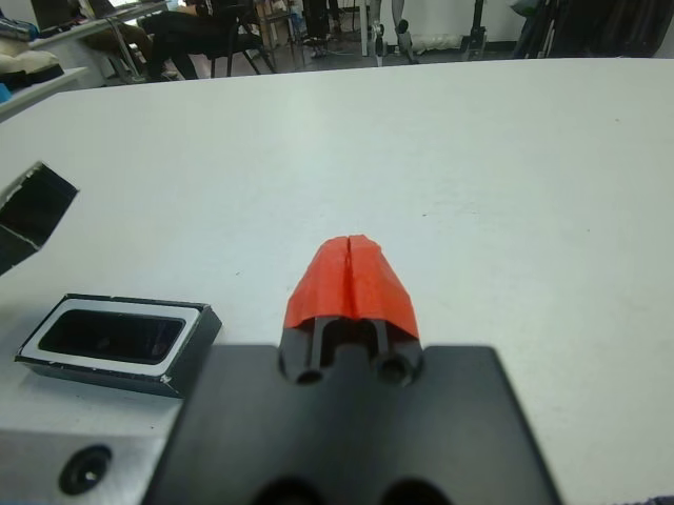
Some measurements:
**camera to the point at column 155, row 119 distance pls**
48.0cm

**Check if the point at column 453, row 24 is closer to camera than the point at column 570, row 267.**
nope

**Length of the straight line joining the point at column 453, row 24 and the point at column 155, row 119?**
335.3cm

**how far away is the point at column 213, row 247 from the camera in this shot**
25.0cm

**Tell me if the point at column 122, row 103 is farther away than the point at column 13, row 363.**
yep

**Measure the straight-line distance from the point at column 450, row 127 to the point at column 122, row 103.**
58.3cm

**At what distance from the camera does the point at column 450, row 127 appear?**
35.1cm

